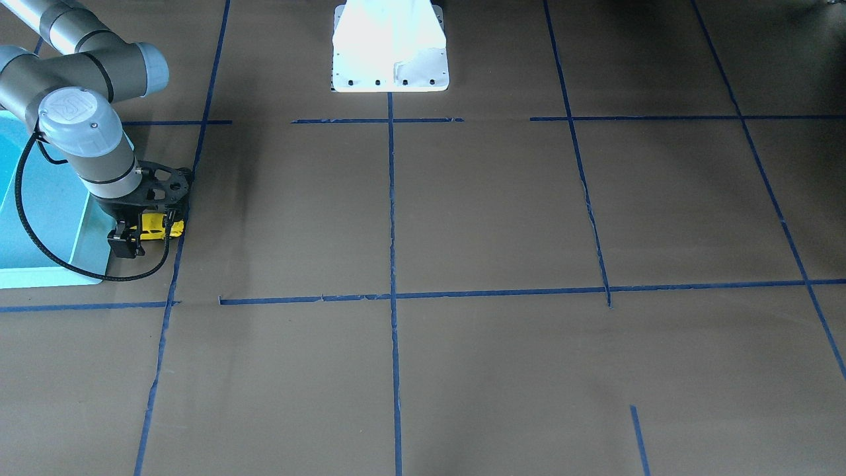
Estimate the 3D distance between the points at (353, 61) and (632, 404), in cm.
89.7
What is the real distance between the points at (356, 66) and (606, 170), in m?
0.60
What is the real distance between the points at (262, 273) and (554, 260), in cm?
55.3
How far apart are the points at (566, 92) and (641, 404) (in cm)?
68.4
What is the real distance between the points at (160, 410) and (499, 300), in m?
0.60
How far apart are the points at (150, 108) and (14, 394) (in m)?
0.59
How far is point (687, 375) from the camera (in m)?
0.80
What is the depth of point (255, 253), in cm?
85.5
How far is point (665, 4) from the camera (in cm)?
118.8
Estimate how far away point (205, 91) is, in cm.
100.4
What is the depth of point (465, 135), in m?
0.99
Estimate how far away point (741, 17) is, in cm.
118.5
